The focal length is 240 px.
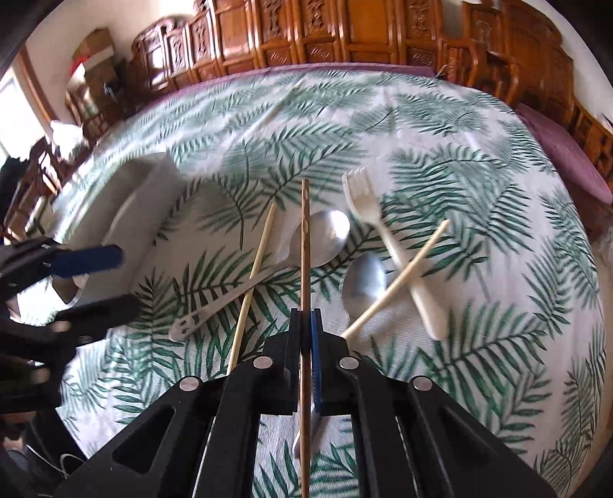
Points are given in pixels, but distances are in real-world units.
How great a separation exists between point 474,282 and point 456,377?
7.4cm

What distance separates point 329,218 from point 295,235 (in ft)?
0.101

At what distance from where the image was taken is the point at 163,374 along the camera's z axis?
14.8 cm

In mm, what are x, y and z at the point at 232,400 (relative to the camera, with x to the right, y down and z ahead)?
(-22, 43, 61)

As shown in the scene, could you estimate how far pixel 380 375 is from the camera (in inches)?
2.86

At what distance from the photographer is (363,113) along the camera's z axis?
291mm

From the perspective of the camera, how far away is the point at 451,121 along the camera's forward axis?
26.6 centimetres

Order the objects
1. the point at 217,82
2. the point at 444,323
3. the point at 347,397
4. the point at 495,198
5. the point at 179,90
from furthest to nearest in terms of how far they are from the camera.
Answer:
1. the point at 179,90
2. the point at 217,82
3. the point at 495,198
4. the point at 444,323
5. the point at 347,397

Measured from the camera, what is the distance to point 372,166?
22.6 centimetres

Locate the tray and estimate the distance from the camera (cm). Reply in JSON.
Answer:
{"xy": [134, 215], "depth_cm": 19.0}

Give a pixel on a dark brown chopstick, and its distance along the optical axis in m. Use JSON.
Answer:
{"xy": [305, 245], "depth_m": 0.145}

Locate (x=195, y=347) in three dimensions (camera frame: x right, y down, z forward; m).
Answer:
(-0.084, 0.068, 0.158)

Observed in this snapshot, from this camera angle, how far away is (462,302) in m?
0.143

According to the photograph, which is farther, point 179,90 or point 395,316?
point 179,90

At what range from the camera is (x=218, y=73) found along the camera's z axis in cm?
101.0

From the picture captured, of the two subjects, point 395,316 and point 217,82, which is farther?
point 217,82

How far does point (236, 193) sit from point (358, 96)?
282 mm

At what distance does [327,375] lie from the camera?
0.251 ft

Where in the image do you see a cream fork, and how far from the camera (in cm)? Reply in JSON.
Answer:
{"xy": [387, 238], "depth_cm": 17.3}

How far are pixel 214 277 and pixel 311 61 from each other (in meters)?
1.211
